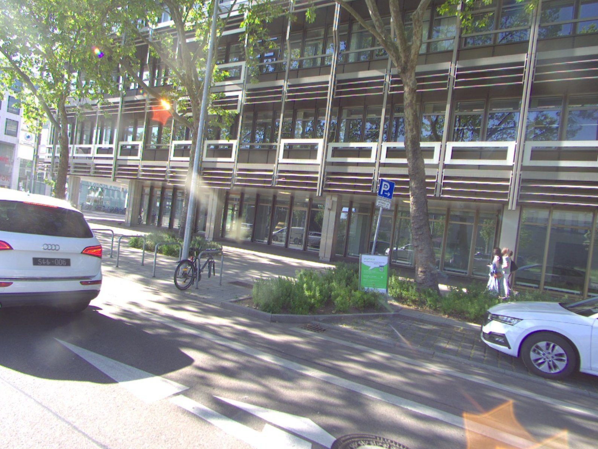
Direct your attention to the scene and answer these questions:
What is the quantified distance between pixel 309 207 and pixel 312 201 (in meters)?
0.40

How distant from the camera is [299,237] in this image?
927 inches

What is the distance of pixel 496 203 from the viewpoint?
14.6m

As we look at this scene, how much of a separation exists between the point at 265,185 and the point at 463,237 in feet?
41.1

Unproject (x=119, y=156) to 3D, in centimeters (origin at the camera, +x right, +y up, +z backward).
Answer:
(-1180, 427, -2371)

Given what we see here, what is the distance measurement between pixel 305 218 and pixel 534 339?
61.6ft

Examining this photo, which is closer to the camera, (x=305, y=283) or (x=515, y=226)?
(x=305, y=283)

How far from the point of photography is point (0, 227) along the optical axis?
13.1ft

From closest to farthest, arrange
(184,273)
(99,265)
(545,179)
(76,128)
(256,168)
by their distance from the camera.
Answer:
(99,265) → (184,273) → (545,179) → (256,168) → (76,128)

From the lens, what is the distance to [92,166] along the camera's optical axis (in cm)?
2495

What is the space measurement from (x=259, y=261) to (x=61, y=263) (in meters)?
10.9

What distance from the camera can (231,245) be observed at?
20.7 meters

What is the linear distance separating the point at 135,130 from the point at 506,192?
22.4 metres

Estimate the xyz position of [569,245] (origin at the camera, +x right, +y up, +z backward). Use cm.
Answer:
(1709, -130, -2424)

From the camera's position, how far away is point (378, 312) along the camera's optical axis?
329 inches

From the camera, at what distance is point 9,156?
6061cm

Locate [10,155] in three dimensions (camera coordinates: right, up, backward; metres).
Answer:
(-49.14, 11.38, -60.65)

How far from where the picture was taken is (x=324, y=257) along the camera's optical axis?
59.6ft

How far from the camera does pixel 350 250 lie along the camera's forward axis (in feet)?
69.2

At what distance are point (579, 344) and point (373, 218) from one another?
1474 centimetres

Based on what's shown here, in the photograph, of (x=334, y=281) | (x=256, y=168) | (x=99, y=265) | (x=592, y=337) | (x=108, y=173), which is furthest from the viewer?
(x=108, y=173)

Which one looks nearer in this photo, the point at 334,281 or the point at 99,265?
the point at 99,265

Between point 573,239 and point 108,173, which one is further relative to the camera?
point 108,173
